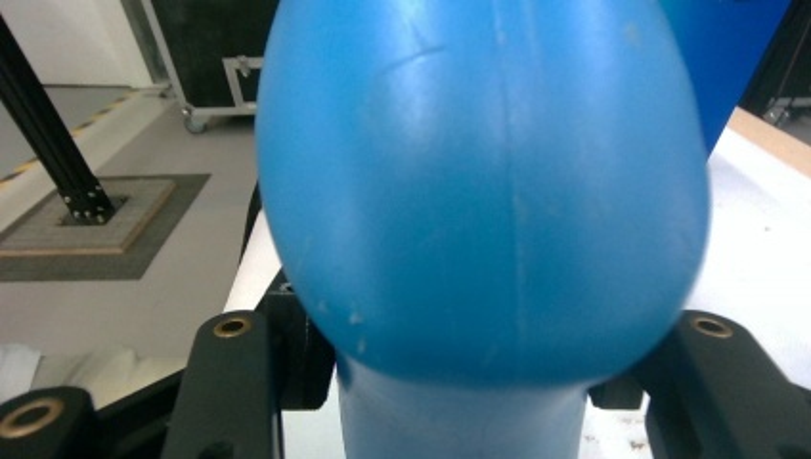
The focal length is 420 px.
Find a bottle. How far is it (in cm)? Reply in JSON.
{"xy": [479, 192], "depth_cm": 4.5}
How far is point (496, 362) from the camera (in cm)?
5.1
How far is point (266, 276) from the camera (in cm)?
29.6
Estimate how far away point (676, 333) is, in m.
0.070
